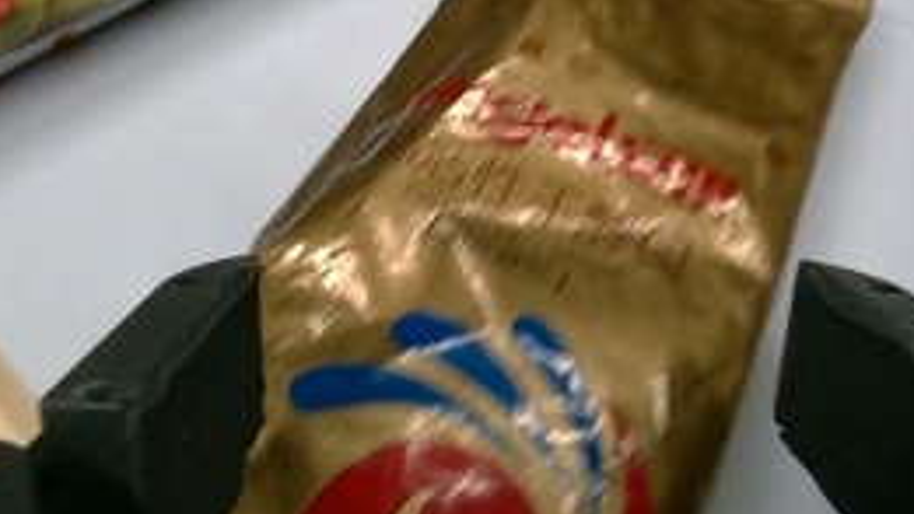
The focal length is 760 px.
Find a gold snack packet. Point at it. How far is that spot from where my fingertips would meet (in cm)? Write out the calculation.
Where the fingertips would meet: at (507, 303), depth ~ 11.2 cm
Gold snack packet: at (523, 246), depth ~ 12.4 cm
Ahead = object depth - fingertip depth = 12.4 - 11.2 = 1.2 cm
Right of the fingertips ~ 0.4 cm
Down from the fingertips ~ -0.8 cm
Distance = sqrt(ahead**2 + right**2 + down**2) = sqrt(1.2**2 + 0.4**2 + (-0.8)**2) = 1.5 cm
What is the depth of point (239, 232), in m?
0.16
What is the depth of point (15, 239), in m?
0.16
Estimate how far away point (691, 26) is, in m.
0.15
